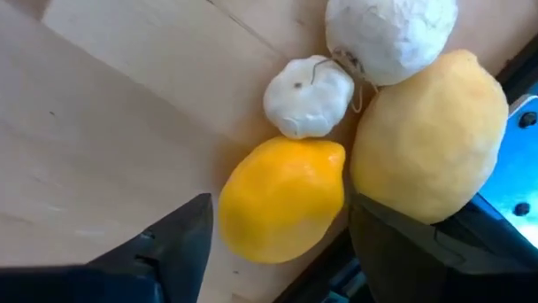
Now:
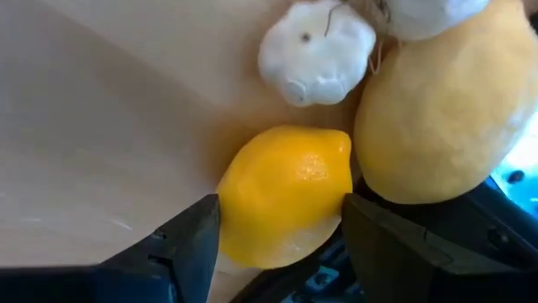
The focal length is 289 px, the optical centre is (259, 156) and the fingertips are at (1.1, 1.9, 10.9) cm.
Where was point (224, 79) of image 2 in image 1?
[237, 118]
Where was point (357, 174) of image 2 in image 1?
[352, 191]
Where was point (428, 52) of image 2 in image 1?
[399, 95]
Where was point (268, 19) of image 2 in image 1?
[271, 73]
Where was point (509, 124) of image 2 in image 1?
[474, 151]
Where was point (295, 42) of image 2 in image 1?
[290, 88]
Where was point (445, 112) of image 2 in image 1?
[416, 142]
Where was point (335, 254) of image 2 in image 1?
[346, 280]
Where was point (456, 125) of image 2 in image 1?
[426, 152]
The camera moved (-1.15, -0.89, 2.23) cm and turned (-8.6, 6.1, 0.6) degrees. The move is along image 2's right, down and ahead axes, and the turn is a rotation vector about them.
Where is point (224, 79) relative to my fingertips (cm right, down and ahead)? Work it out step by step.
Same point in image 1: (237, 118)
Lens distortion: small
Corrected for the turn = (237, 118) rotated by (8.6, -6.1, -0.6) degrees = (204, 72)
Parallax in x = 204 − 224 = -20 px
Pixels from centre = 204 − 259 = -55 px
Depth = (focal length × move right − pixels from centre × move ahead) / parallax = (289 × (-1.15) − (-55) × 2.23) / (-20) = (-332.35 − (-122.65)) / (-20) = -209.7 / (-20) = 10.5 cm
Right of the camera = (x − centre x) × depth / focal length = (224 − 259) × 10.5 / 289 = -1.3 cm
Down from the camera = (y − centre y) × depth / focal length = (79 − 156) × 10.5 / 289 = -2.8 cm
From the fingertips = (right, down, depth) − fingertips = (-1.3, -2.8, 10.5) − (1.1, 1.9, 10.9) = (-2.4, -4.7, -0.4) cm
If I closed now, would that point be between the fingertips? no
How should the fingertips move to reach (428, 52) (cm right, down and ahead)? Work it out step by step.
Same point in image 1: (399, 95)
Lens distortion: small
Corrected for the turn = (399, 95) rotated by (8.6, -6.1, -0.6) degrees = (367, 50)
Parallax in x = 367 − 428 = -61 px
Pixels from centre = 367 − 259 = 108 px
Depth = (focal length × move right − pixels from centre × move ahead) / parallax = (289 × (-1.15) − 108 × 2.23) / (-61) = (-332.35 − 240.84) / (-61) = -573.19 / (-61) = 9.4 cm
Right of the camera = (x − centre x) × depth / focal length = (428 − 259) × 9.4 / 289 = 5.5 cm
Down from the camera = (y − centre y) × depth / focal length = (52 − 156) × 9.4 / 289 = -3.4 cm
From the fingertips = (right, down, depth) − fingertips = (5.5, -3.4, 9.4) − (1.1, 1.9, 10.9) = (4.4, -5.3, -1.5) cm
If I closed now, would that point be between the fingertips? no
